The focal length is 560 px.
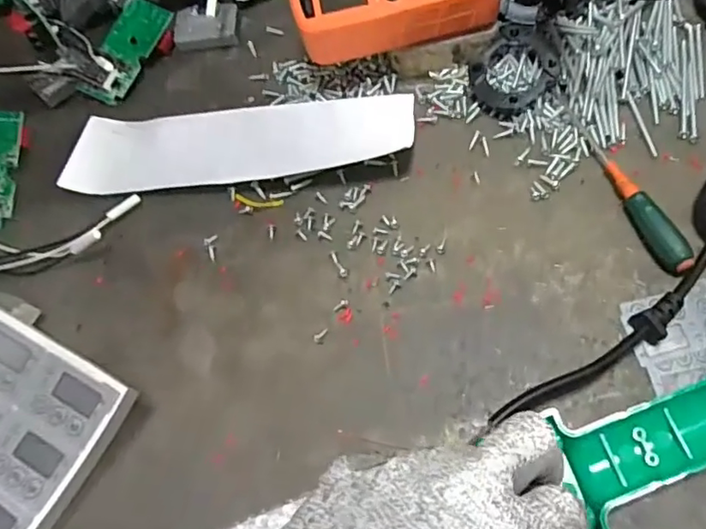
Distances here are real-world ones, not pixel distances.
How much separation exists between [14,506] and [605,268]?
0.319 m

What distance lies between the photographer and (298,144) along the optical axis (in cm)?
35.5

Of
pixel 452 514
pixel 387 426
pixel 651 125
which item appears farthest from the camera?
pixel 651 125

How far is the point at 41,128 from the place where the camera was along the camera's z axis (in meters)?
0.409

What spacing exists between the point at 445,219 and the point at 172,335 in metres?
0.169

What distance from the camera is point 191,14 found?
1.358 feet

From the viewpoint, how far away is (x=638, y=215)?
298mm

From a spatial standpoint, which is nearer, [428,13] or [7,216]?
[428,13]

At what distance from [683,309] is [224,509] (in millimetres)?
254

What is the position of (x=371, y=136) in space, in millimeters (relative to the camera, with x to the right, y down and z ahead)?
(13, -82, 347)

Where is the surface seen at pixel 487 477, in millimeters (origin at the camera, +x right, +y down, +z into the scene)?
(45, 69, 184)

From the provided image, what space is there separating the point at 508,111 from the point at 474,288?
12.2cm

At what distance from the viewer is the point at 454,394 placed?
0.961 feet

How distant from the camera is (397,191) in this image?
34.5 cm

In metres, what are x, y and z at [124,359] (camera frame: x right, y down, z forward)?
(-0.121, 0.050, 0.334)

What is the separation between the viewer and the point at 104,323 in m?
0.347

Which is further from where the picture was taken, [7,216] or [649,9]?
[7,216]

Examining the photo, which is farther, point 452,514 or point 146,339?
point 146,339

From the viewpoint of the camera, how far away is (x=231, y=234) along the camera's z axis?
35.5cm

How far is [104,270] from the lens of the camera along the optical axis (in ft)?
1.181

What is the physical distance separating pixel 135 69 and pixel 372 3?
18.7 cm

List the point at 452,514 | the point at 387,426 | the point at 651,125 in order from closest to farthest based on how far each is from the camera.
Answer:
the point at 452,514 < the point at 387,426 < the point at 651,125

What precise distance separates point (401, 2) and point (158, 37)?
0.191 metres
